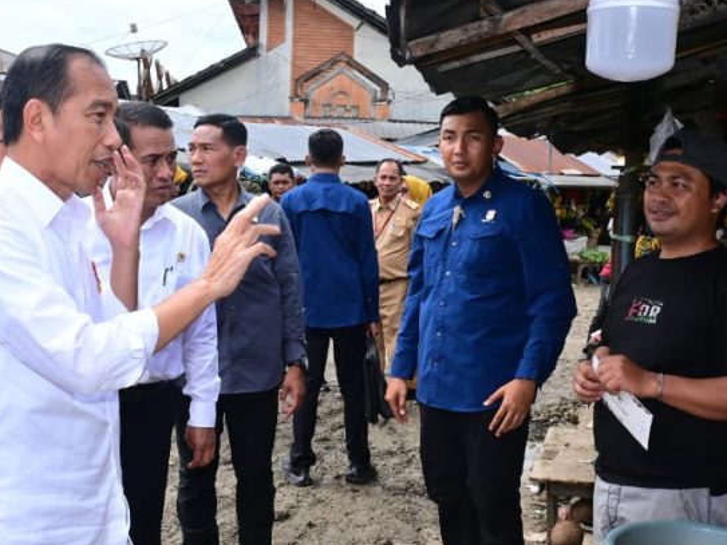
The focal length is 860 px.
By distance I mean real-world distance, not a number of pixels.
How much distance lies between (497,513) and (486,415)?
1.27 ft

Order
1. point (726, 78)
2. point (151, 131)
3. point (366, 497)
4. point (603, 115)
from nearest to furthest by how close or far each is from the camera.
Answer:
point (151, 131), point (726, 78), point (366, 497), point (603, 115)

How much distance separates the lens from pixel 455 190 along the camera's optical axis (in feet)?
12.0

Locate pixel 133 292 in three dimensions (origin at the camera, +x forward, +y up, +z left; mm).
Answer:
(2176, -52, 585)

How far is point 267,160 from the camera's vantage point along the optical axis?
14.1m

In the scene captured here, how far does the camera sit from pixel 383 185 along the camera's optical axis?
7678 millimetres

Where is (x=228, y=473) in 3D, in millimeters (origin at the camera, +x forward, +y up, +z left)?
(5923, -1406, 947)

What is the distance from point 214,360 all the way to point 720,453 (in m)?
1.84

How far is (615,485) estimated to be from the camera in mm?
2836

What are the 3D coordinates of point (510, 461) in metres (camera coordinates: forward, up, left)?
(3.33, -0.74, -0.57)

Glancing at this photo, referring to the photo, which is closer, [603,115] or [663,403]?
[663,403]

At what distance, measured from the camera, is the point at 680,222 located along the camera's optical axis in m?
2.75

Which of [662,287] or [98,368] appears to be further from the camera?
[662,287]

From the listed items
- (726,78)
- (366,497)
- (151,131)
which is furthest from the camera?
(366,497)

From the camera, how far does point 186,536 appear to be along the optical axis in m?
3.92

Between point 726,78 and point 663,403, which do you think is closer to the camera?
point 663,403

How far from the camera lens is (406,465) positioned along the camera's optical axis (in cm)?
621

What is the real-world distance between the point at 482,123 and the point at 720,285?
1179 mm

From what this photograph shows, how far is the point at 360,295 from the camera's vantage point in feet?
19.3

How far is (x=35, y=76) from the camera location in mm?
1886

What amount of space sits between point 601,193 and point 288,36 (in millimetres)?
10522

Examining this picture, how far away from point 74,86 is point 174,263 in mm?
1502

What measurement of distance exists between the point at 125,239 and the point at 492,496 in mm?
1894
